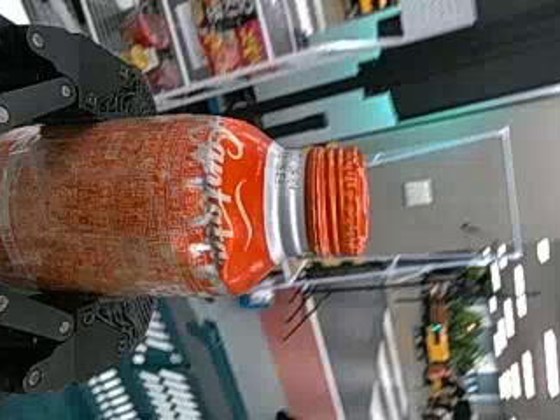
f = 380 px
**Question:** In this picture, how far from the camera is the point at column 21, row 279 (m)?
**Answer:** Maybe 0.150 m.

**Question:** Please report the distance between the lens and the point at column 335, row 188. (in m)
**Answer:** Approximately 0.126 m.

**Question:** Work out how far the point at column 21, row 279 is from the point at column 27, row 207. (in m)
**Answer:** Approximately 0.032 m.

